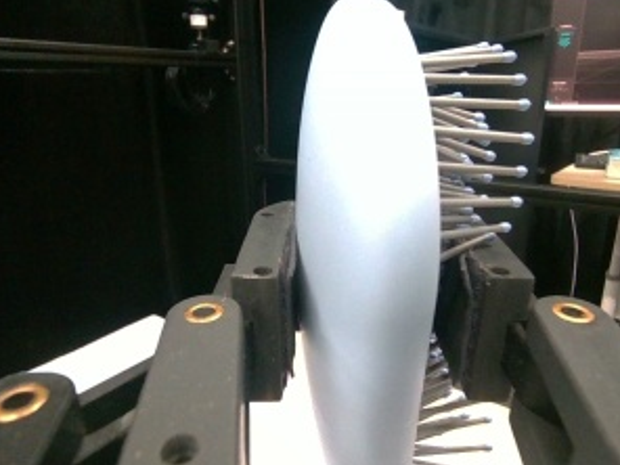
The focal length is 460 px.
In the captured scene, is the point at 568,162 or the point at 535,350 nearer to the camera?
the point at 535,350

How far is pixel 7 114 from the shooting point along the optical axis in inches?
40.33

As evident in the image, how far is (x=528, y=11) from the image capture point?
5.583 ft

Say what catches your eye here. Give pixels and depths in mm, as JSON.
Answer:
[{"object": "brush", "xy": [365, 239], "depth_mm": 69}]

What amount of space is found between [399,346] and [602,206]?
0.954 metres

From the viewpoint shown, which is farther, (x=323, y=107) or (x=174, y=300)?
(x=174, y=300)

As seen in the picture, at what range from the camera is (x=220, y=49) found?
1.343 meters

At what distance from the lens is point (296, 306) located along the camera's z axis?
0.301 ft

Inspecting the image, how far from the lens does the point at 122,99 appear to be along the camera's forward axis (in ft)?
3.992

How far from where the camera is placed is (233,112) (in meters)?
1.425

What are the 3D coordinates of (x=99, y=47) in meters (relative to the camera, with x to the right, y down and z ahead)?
(-0.476, -0.421, 1.042)

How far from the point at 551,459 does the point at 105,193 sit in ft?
4.336

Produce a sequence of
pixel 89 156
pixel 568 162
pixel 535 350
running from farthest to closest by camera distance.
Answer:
pixel 568 162
pixel 89 156
pixel 535 350

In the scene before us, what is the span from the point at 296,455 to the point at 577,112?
1333 millimetres

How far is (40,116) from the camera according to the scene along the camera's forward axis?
1.076m

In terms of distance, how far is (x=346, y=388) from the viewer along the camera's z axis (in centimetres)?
7.7

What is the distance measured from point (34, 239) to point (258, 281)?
123.9 cm

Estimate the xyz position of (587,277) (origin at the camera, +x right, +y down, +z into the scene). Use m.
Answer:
(0.877, 0.142, 1.401)
